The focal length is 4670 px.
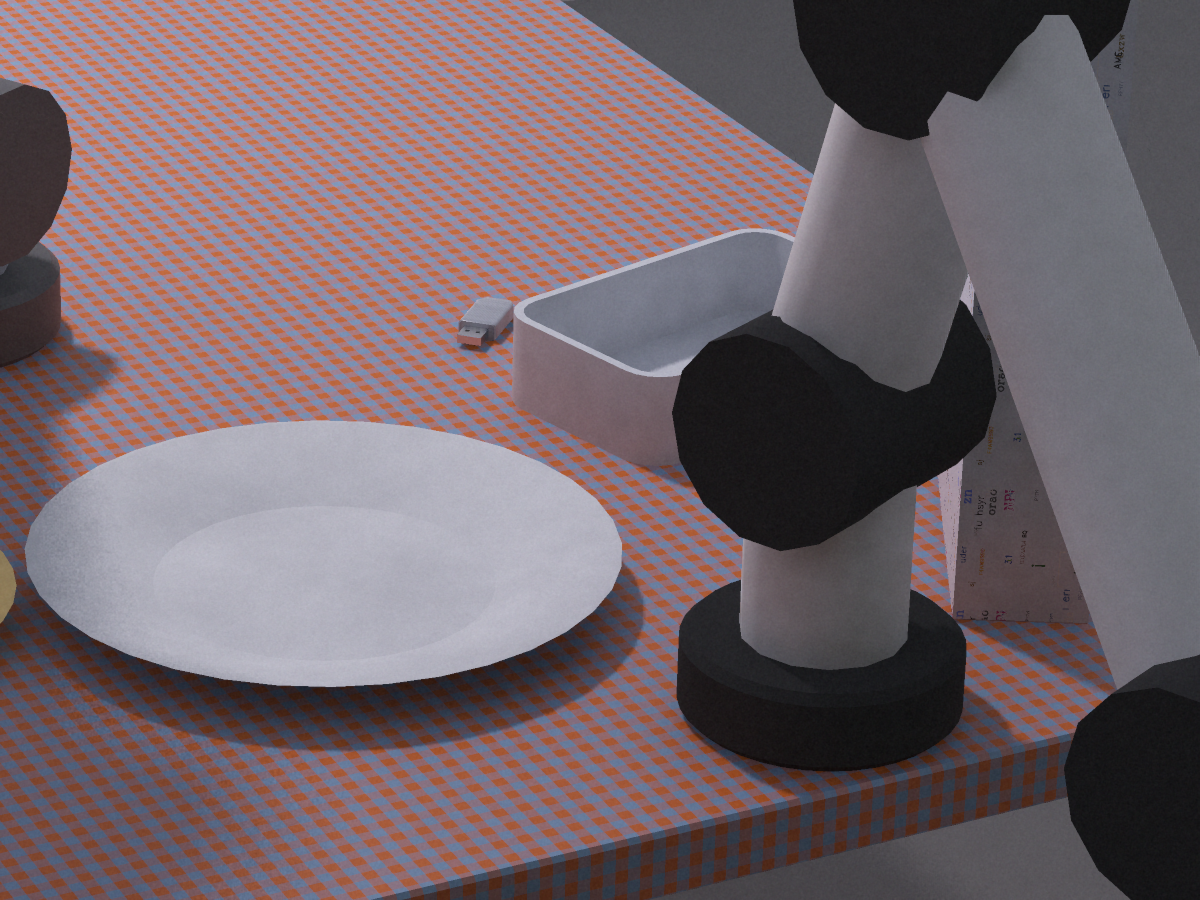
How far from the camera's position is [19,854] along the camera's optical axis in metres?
1.781

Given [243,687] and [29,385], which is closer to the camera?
[243,687]

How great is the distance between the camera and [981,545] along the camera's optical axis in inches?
77.32

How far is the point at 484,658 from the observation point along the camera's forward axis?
189.6cm

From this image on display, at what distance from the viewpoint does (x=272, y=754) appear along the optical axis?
1858mm

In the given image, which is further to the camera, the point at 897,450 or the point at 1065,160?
the point at 897,450

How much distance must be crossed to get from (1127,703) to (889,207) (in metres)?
0.246

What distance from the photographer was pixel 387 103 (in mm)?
2511

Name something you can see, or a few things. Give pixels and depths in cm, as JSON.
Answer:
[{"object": "plate", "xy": [323, 553], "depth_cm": 201.1}]

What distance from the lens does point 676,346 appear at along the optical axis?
222.3 cm

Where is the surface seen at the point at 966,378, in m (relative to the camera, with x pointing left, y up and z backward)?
(-0.145, 0.028, -1.842)

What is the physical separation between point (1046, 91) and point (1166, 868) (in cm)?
28.7

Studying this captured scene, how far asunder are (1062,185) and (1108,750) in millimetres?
209

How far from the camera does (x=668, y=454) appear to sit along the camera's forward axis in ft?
6.917

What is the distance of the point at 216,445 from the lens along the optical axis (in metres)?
2.074

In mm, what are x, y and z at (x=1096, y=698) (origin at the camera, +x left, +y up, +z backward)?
(-204, -102, -1919)

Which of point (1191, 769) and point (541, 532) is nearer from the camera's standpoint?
point (1191, 769)

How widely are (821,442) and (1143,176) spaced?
2396mm
